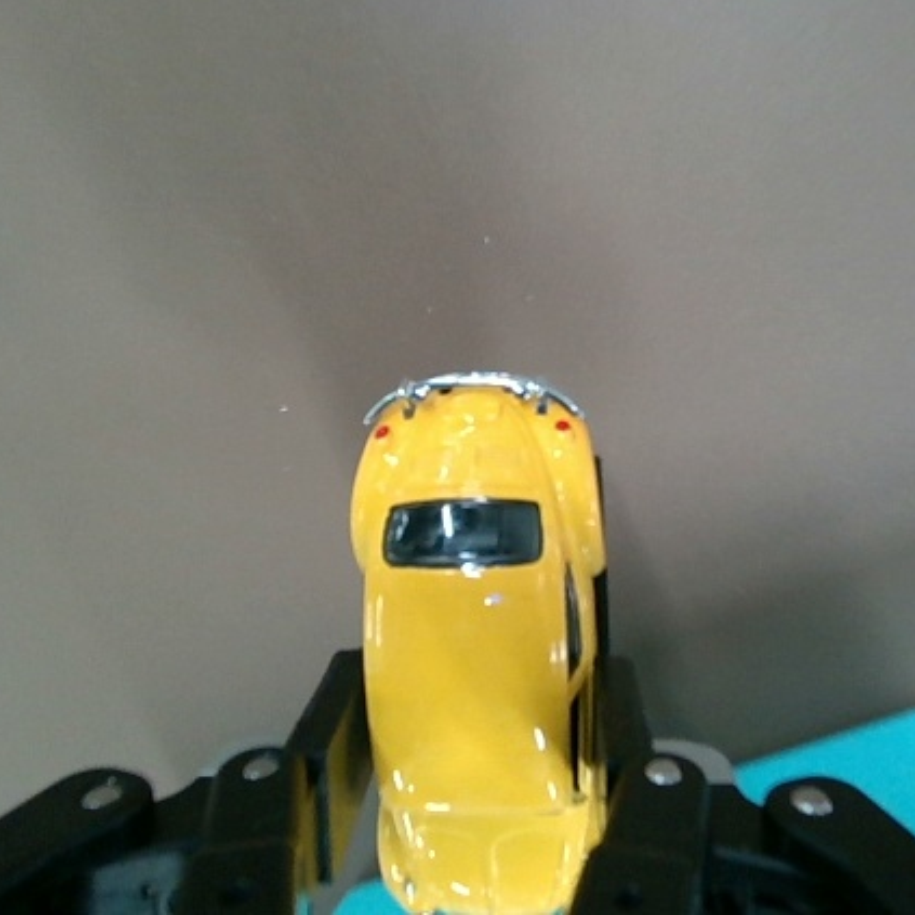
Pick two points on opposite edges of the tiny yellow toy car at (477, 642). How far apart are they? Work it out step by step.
Real size ~ 4.2 cm
Endpoints: (364, 642), (602, 642)
Size in pixels = 602 - 364 = 238 px
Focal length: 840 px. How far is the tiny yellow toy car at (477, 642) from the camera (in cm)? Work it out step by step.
Distance = focal length * real size / size in pixels = 840 * 4.2 / 238 = 14.8 cm
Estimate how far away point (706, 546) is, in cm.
24.7
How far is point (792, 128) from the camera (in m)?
0.220
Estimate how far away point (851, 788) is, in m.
0.109
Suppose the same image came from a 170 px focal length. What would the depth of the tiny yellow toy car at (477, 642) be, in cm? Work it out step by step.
Distance = focal length * real size / size in pixels = 170 * 4.2 / 238 = 3.0 cm
